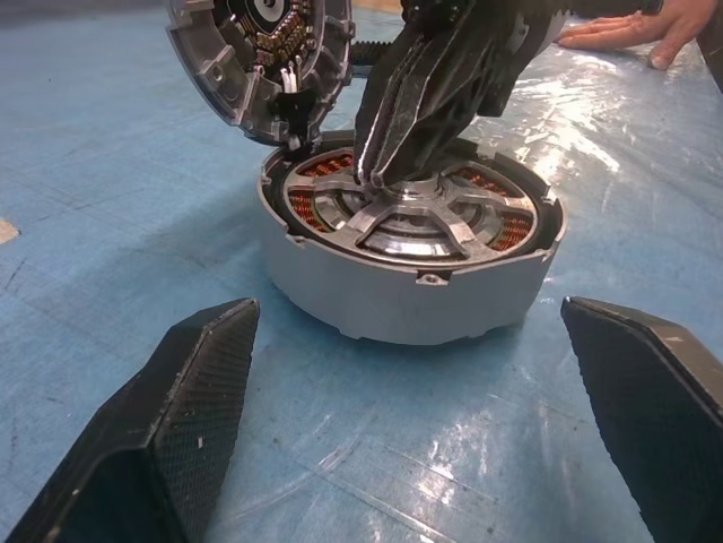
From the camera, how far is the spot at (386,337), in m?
0.116

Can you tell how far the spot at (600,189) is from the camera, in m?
0.232

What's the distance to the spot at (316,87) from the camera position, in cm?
16.3

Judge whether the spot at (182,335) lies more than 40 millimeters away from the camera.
yes

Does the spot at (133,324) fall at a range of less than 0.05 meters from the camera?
no

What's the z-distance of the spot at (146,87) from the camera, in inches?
11.5

